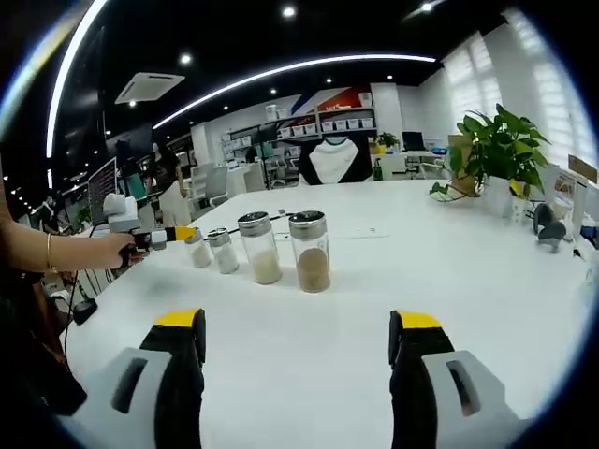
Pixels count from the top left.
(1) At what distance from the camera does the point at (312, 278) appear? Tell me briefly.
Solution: The point at (312, 278) is at a depth of 30 cm.
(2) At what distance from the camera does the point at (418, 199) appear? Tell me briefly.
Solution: The point at (418, 199) is at a depth of 63 cm.
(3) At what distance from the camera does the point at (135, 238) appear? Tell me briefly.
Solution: The point at (135, 238) is at a depth of 27 cm.
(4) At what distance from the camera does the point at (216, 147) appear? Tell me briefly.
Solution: The point at (216, 147) is at a depth of 552 cm.
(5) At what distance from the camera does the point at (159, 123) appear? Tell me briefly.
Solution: The point at (159, 123) is at a depth of 387 cm.
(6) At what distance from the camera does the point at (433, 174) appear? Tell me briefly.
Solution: The point at (433, 174) is at a depth of 192 cm.
